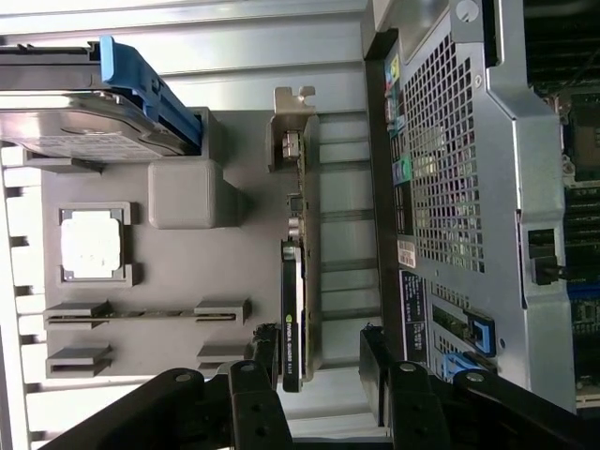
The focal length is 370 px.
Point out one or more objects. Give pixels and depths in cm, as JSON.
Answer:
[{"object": "holder", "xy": [179, 272], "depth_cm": 29.0}, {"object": "silver bracket", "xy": [295, 122], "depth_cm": 18.9}, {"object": "gpu", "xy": [293, 309], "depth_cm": 21.7}, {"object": "hard drive", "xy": [84, 130], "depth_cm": 18.0}, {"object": "case", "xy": [469, 187], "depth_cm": 16.3}]

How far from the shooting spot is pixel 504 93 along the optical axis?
0.139 metres

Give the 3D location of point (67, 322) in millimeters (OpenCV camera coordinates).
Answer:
(-169, 68, 265)

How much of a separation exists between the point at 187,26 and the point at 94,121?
17.3cm

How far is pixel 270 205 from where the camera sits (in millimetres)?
291

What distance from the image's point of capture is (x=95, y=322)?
10.54 inches

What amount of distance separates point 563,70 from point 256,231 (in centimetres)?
26.4

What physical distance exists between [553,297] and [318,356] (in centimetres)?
20.2

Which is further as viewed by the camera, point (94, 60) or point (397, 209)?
point (397, 209)

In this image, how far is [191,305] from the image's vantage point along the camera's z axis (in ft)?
0.955

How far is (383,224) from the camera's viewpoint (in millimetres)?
281

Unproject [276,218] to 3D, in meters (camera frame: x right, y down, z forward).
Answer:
(-0.018, -0.008, 0.291)

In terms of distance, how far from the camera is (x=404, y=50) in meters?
0.237

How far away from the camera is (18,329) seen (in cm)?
29.8

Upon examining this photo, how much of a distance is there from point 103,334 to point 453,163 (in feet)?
0.919

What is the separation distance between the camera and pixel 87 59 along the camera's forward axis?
0.139 m

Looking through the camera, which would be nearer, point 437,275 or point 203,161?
point 203,161

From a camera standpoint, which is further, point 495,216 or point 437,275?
point 437,275
